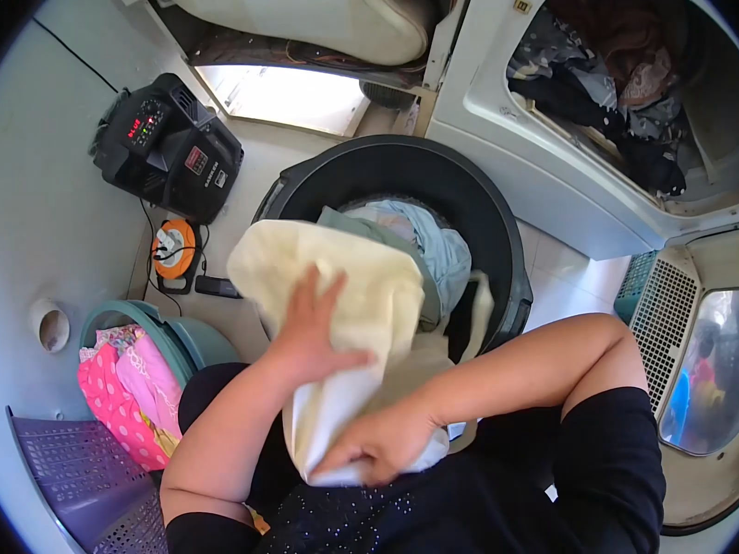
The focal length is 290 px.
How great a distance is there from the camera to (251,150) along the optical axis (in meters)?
0.816

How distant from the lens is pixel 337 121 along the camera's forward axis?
0.799 meters

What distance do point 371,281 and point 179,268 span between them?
0.655 m

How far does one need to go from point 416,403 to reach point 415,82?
0.536 m

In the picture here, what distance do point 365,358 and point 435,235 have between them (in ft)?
1.512

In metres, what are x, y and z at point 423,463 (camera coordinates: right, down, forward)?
(0.055, 0.195, 0.246)

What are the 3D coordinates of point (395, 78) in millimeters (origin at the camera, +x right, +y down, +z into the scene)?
(46, -383, 448)

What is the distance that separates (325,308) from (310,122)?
723mm

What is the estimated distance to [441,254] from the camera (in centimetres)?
70.5

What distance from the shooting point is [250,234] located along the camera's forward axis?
15.58 inches

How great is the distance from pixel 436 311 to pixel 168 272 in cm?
78.3

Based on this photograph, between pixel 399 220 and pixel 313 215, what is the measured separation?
239 millimetres

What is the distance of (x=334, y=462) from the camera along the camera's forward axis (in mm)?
231

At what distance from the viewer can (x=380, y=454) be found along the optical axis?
0.730 ft

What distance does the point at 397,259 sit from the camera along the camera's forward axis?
390 millimetres

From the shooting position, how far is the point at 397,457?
0.713ft

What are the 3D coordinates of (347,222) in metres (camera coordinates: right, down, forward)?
(-0.055, -0.136, 0.704)

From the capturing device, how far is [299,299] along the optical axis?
351 mm
